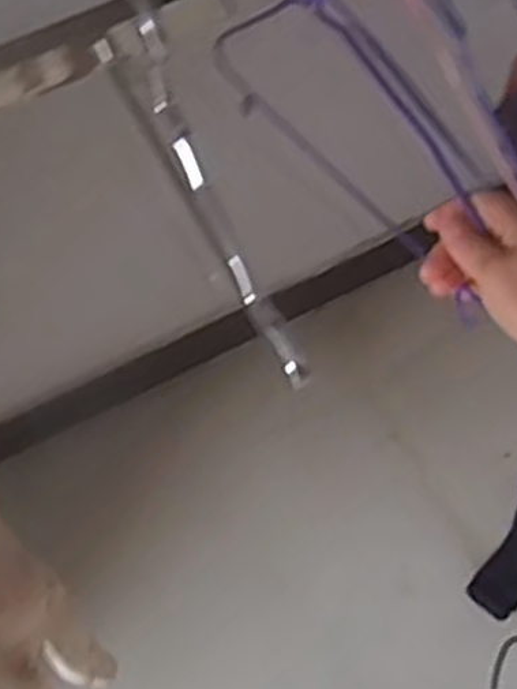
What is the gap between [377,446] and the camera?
1534mm

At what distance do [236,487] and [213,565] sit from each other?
0.412 ft

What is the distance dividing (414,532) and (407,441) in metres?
0.14

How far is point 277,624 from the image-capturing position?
1.56m

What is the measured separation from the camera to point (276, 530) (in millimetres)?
1577

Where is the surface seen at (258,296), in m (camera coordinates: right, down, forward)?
(0.000, -0.034, 0.692)

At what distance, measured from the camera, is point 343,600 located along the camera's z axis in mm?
1548

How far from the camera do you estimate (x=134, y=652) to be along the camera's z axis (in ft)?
5.16

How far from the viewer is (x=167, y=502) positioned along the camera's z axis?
5.245 ft

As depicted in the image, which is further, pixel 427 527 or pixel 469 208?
pixel 427 527

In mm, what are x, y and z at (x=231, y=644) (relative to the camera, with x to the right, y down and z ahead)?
(-42, 463, 1562)

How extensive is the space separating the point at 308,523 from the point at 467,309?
1002 mm

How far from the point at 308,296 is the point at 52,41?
932 millimetres

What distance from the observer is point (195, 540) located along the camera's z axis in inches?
62.64

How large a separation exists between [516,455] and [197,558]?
1.727ft

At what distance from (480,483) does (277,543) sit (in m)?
0.33

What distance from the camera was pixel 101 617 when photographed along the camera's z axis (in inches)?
62.98

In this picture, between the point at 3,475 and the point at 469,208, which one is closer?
the point at 469,208

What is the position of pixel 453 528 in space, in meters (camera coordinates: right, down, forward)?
(0.294, 0.276, 1.496)

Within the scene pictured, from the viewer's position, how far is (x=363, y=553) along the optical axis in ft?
5.06
